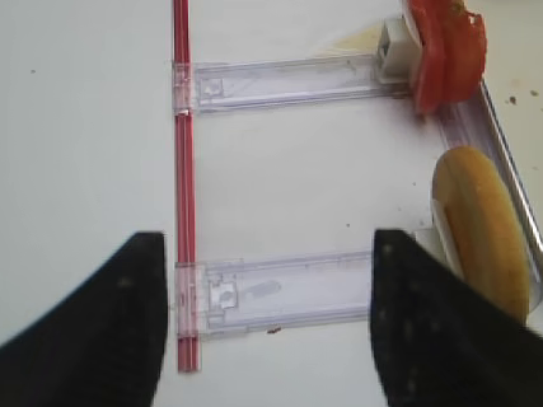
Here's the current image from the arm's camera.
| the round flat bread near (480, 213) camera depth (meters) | 0.26 |
